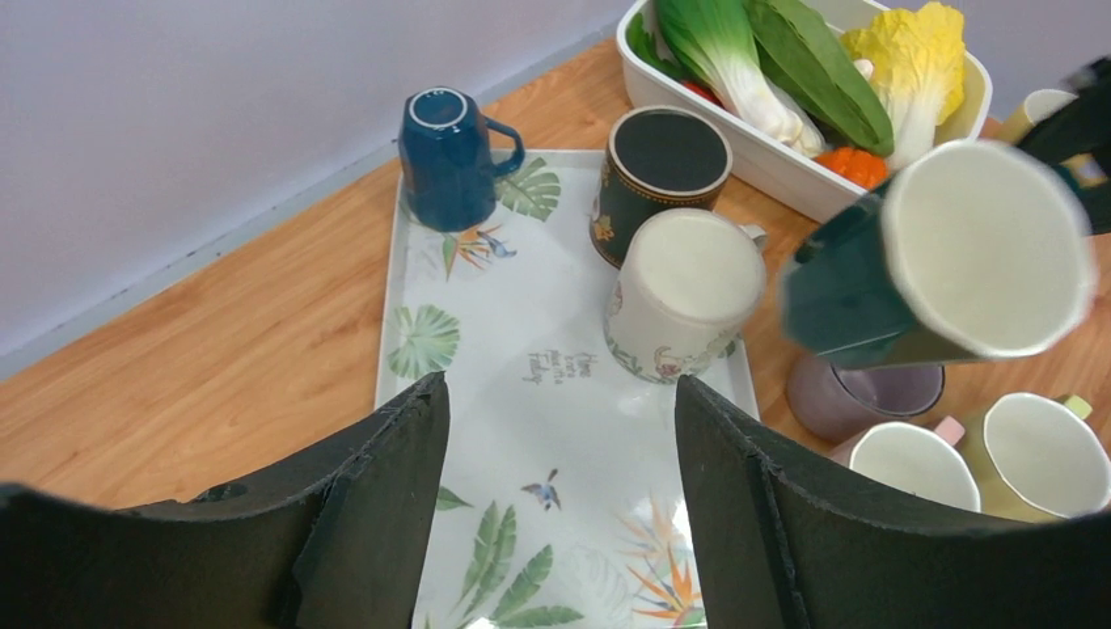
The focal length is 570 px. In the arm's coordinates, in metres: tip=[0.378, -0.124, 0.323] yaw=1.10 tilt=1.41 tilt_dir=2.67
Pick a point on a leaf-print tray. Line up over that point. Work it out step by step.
Leaf-print tray: pixel (561, 536)
Where the gripper would land: (545, 549)
Error right in the picture ≈ 0.011 m
Error up in the picture ≈ 0.009 m
Picture right, in the arm's axes = (cos(yaw), sin(yaw)) = (cos(1.10), sin(1.10)) = (0.454, 0.891)
Picture up, in the arm's axes = (-sin(yaw), cos(yaw)) = (-0.891, 0.454)
Move = error right · picture right + error up · picture up = 0.011 · (0.454, 0.891) + 0.009 · (-0.891, 0.454) = (-0.003, 0.014) m
Target = tip + move = (0.378, -0.124) + (-0.003, 0.014) = (0.375, -0.110) m
Distance to move = √((-0.003)² + 0.014²) = 0.014 m
Lined up to begin with (within 0.02 m)? 0.014 < 0.02, so yes
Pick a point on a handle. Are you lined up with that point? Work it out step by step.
Handle: pixel (511, 164)
Where the gripper would land: (545, 549)
Error right in the picture ≈ -0.043 m
Error up in the picture ≈ 0.352 m
Picture right, in the arm's axes = (cos(yaw), sin(yaw)) = (cos(1.10), sin(1.10)) = (0.454, 0.891)
Picture up, in the arm's axes = (-sin(yaw), cos(yaw)) = (-0.891, 0.454)
Move = error right · picture right + error up · picture up = -0.043 · (0.454, 0.891) + 0.352 · (-0.891, 0.454) = (-0.333, 0.121) m
Target = tip + move = (0.378, -0.124) + (-0.333, 0.121) = (0.045, -0.003) m
Distance to move = √((-0.333)² + 0.121²) = 0.354 m
Lined up (within 0.02 m)? 0.354 ≥ 0.02, so no
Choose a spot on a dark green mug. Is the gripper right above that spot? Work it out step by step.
Dark green mug: pixel (668, 156)
Where the gripper would land: (545, 549)
Error right in the picture ≈ 0.089 m
Error up in the picture ≈ 0.279 m
Picture right, in the arm's axes = (cos(yaw), sin(yaw)) = (cos(1.10), sin(1.10)) = (0.454, 0.891)
Picture up, in the arm's axes = (-sin(yaw), cos(yaw)) = (-0.891, 0.454)
Move = error right · picture right + error up · picture up = 0.089 · (0.454, 0.891) + 0.279 · (-0.891, 0.454) = (-0.208, 0.206) m
Target = tip + move = (0.378, -0.124) + (-0.208, 0.206) = (0.170, 0.082) m
Distance to move = √((-0.208)² + 0.206²) = 0.293 m
Lined up (within 0.02 m)? 0.293 ≥ 0.02, so no
